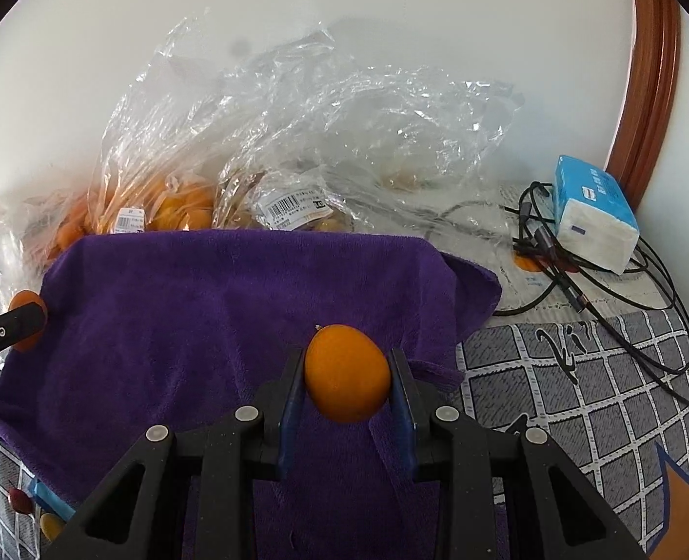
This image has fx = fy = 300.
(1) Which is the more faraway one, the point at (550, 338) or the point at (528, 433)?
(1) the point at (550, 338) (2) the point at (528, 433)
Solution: (1) the point at (550, 338)
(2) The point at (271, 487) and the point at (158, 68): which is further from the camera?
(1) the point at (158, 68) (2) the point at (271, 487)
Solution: (1) the point at (158, 68)
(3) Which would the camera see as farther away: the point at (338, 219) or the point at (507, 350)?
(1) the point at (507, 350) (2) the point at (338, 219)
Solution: (2) the point at (338, 219)
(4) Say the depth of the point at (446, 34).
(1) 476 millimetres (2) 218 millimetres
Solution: (2) 218 millimetres
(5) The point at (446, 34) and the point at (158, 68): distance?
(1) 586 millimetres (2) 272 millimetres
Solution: (2) 272 millimetres
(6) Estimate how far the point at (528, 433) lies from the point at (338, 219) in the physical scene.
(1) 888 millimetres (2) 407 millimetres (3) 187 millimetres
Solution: (3) 187 millimetres
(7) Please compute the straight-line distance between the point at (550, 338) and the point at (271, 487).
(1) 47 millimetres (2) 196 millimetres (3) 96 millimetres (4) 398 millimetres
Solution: (2) 196 millimetres
